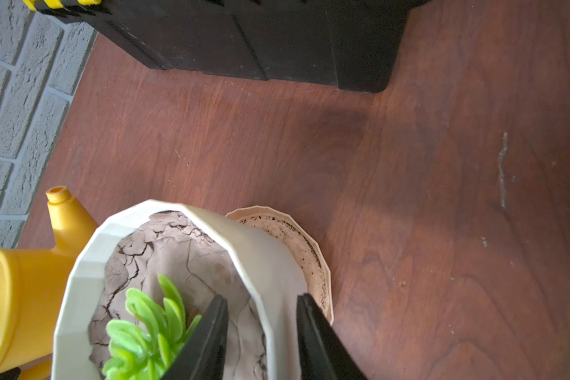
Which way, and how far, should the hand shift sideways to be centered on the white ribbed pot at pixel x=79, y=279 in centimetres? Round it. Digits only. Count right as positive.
-11
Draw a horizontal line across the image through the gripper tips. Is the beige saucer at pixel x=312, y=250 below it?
no
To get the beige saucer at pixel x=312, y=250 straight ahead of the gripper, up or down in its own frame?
down
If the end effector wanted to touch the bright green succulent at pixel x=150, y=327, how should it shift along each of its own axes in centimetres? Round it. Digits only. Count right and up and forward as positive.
[-5, -1, 0]
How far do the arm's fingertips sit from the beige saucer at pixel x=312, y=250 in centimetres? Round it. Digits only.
11
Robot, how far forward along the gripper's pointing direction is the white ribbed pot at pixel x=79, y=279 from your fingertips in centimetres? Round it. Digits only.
3
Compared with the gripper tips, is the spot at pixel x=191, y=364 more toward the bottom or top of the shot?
bottom
